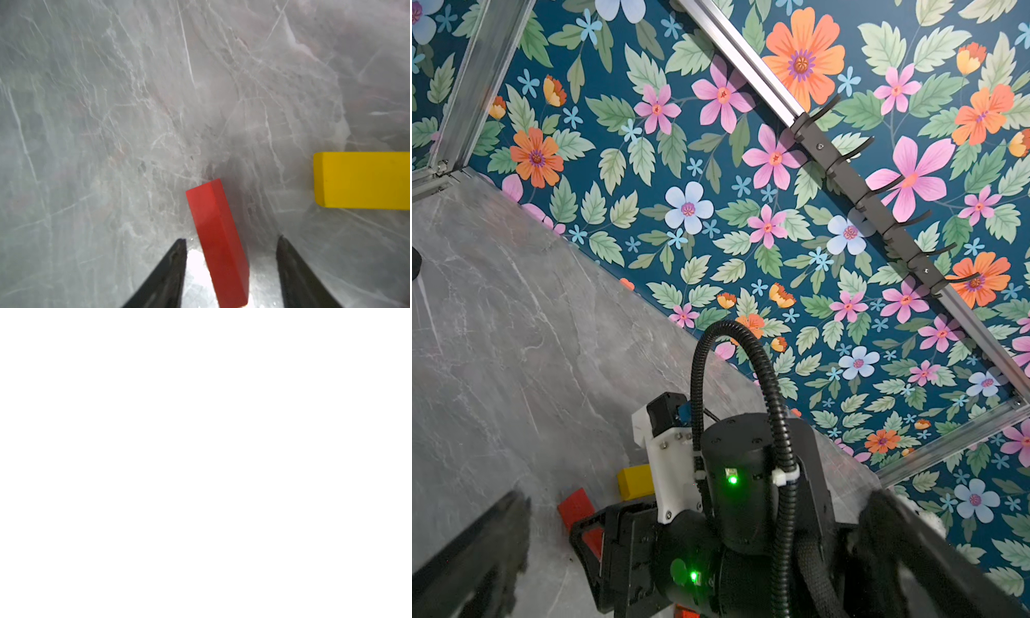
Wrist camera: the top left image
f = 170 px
estimated depth of the long yellow block at column 387, row 181 (m)	0.085
farther one between the small red block at column 218, row 239 and pixel column 91, row 70	pixel column 91, row 70
pixel column 22, row 185 depth value (m)	0.157
nearer item, pixel column 315, row 159 vs pixel column 133, row 211	pixel column 315, row 159
further back: pixel column 173, row 95 or pixel column 286, row 183	pixel column 173, row 95
pixel column 267, row 82 depth estimate (m)	0.118
line length the small red block at column 218, row 239 to pixel column 315, row 159 (m)	0.076
